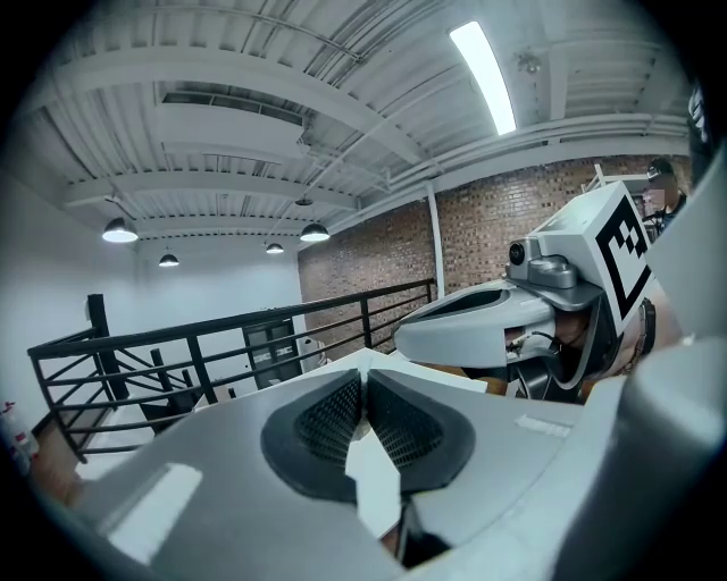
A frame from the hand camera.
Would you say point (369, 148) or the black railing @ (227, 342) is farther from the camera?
My answer is the black railing @ (227, 342).

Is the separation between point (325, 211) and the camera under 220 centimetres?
No

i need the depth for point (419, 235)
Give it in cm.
Roughly 304.3 centimetres from the viewpoint.

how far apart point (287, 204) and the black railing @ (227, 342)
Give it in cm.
My estimate is 516.9 centimetres.

